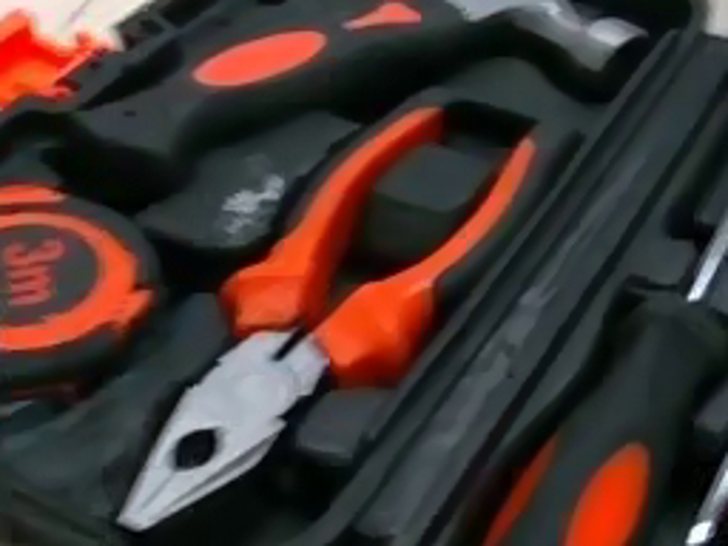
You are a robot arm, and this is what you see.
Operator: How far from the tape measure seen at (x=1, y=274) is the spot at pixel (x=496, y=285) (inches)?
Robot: Approximately 4.3 inches.
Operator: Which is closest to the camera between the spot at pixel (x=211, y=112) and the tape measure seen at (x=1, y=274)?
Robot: The tape measure seen at (x=1, y=274).
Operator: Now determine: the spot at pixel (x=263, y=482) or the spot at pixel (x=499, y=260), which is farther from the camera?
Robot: The spot at pixel (x=499, y=260).
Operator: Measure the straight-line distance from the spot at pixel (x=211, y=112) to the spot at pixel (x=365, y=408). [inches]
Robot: Approximately 4.1 inches.
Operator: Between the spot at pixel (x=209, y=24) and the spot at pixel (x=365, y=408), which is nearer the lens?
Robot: The spot at pixel (x=365, y=408).
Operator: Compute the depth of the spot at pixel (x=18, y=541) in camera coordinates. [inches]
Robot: Approximately 8.6 inches.
